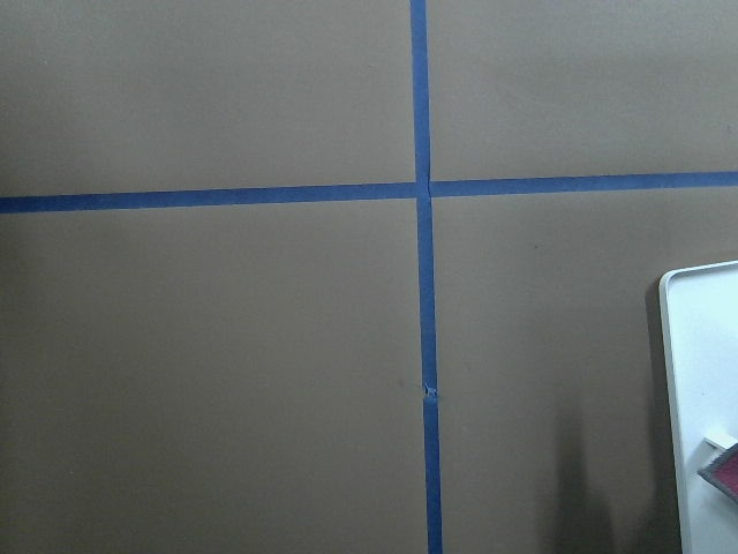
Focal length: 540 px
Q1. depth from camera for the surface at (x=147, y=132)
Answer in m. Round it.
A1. Looks like 0.33 meters.

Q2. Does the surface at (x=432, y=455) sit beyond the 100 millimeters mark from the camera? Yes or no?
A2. yes

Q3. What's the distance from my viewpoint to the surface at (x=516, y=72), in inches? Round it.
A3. Its depth is about 13 inches.

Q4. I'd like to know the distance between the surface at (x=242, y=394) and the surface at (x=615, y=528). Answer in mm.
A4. Best guess: 270 millimeters.

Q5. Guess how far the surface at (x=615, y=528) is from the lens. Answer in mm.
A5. Around 369 millimeters.

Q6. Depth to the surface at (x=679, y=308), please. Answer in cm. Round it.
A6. Depth: 36 centimeters.

